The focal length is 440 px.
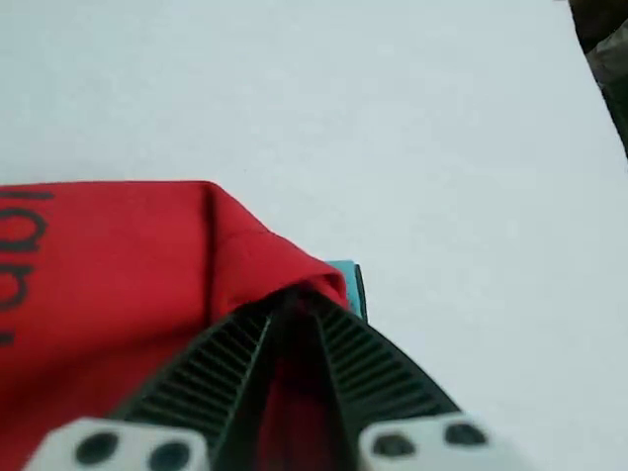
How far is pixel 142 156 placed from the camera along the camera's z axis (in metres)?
0.183

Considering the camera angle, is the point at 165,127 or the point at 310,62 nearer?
the point at 165,127

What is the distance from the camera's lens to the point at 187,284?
143 millimetres

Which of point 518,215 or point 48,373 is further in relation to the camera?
point 518,215

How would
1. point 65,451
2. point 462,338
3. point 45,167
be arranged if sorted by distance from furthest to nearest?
point 462,338, point 45,167, point 65,451

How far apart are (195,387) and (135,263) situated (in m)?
0.061

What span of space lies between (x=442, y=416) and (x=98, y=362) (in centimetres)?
9.8

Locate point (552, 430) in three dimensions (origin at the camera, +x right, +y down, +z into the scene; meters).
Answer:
(0.108, 0.088, 0.199)

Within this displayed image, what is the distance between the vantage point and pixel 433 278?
8.13 inches

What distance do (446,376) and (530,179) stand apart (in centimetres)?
12.3

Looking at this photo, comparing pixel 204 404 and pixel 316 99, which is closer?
pixel 204 404

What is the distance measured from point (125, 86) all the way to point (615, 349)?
10.46 inches

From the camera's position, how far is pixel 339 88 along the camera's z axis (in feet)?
0.739

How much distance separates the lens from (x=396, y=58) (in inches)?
9.60

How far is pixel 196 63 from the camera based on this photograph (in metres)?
0.204

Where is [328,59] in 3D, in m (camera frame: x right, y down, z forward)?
(0.008, -0.090, 0.229)

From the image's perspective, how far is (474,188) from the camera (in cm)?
23.1

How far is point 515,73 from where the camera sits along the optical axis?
0.270 meters

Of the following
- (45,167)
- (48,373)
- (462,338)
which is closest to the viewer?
(48,373)

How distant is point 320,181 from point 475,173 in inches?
3.46

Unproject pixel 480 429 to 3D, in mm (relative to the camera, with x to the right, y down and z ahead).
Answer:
(29, 34, 77)

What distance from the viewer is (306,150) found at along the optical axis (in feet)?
0.680

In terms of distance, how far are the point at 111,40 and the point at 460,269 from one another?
187 mm
